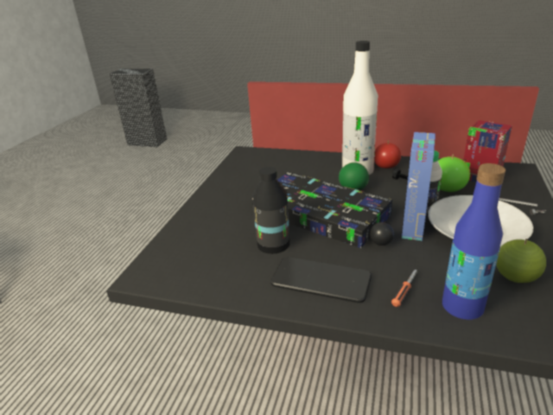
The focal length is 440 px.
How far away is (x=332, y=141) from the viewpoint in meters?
1.36

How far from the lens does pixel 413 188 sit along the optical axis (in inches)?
30.14

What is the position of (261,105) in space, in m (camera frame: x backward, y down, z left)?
(-1.360, -0.319, 0.047)

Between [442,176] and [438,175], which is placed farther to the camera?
[442,176]

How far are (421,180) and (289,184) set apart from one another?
30.0cm

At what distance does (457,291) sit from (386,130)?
752mm

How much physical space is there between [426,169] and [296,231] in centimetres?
27.2

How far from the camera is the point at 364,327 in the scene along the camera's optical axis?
641 millimetres

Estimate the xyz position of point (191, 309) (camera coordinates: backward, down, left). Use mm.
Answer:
(-713, 167, 139)

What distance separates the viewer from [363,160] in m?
1.03

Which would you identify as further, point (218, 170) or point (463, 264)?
point (218, 170)

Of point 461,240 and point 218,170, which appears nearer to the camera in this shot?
point 461,240

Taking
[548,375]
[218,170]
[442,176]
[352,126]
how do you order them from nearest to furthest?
[548,375] < [442,176] < [352,126] < [218,170]

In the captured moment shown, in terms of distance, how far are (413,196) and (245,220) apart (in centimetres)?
33.9

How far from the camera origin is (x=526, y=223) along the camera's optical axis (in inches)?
31.68

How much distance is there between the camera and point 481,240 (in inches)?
22.52

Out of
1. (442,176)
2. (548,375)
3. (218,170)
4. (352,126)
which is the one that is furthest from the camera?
(218,170)

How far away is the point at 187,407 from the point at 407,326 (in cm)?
107.2

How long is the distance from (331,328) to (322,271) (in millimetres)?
118

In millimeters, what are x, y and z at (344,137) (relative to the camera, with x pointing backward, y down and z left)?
(-1028, -164, -160)

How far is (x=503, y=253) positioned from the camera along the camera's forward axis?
690mm

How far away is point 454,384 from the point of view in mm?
1471

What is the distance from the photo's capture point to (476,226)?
0.57 meters
